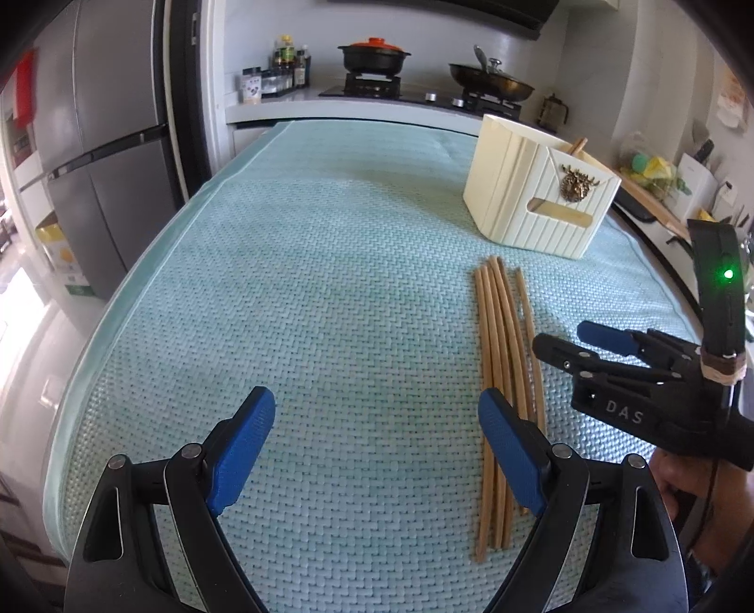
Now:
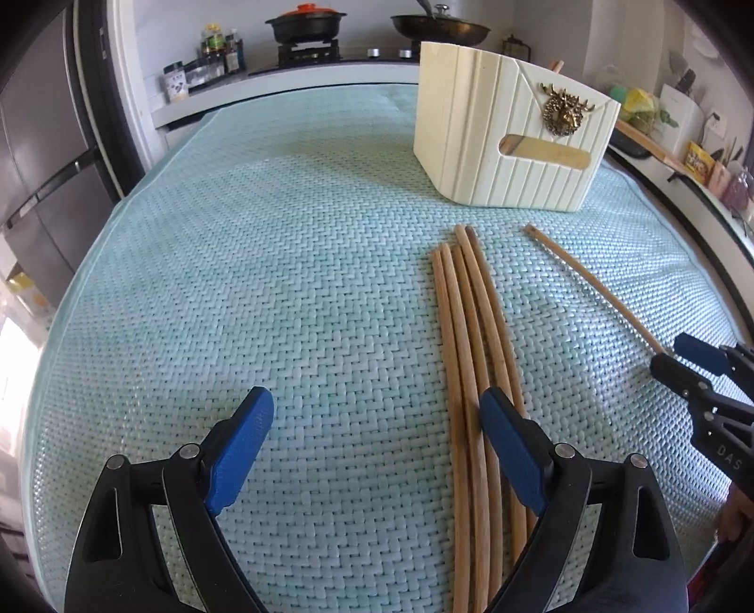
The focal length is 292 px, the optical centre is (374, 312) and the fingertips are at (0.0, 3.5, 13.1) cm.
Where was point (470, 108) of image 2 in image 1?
[512, 176]
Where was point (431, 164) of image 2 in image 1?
[477, 210]
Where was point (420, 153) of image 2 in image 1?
[469, 200]
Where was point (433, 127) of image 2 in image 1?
[484, 184]
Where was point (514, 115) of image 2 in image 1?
[540, 185]
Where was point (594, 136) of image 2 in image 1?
[596, 203]
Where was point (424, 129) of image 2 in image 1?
[476, 184]
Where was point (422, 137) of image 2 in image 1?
[473, 189]
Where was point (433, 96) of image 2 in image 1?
[486, 162]
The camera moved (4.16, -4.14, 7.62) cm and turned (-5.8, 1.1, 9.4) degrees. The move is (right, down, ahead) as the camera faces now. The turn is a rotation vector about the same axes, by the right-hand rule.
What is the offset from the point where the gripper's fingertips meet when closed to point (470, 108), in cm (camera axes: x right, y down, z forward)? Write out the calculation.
Match in image 1: (512, 176)
Lens distortion: too large to triangulate
Estimated depth: about 15.0 cm
Right of the camera: about 6.3 cm
Down from the camera: about -13.4 cm
Offset = (right, down, depth) - fingertips = (6.3, -13.4, 15.0) - (0.0, 3.5, 13.1) = (6.3, -16.9, 1.9) cm
Would closing now pinch that exact spot? no
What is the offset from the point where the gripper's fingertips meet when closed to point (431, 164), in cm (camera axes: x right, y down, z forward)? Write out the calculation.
Match in image 1: (477, 210)
Lens distortion: too large to triangulate
Estimated depth: about 22.5 cm
Right of the camera: about 4.9 cm
Down from the camera: about -12.7 cm
Offset = (right, down, depth) - fingertips = (4.9, -12.7, 22.5) - (0.0, 3.5, 13.1) = (4.9, -16.2, 9.4) cm
Would closing now pinch that exact spot? no
